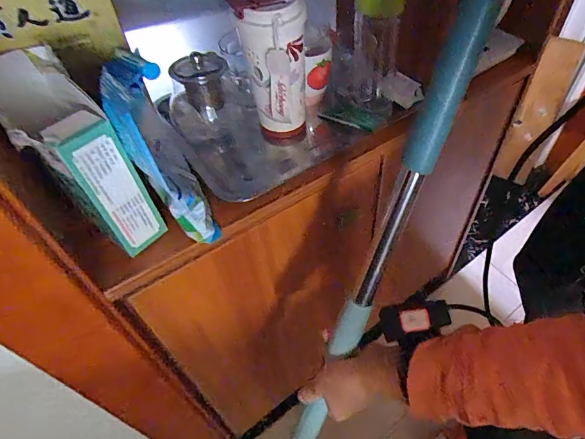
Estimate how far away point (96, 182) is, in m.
0.365
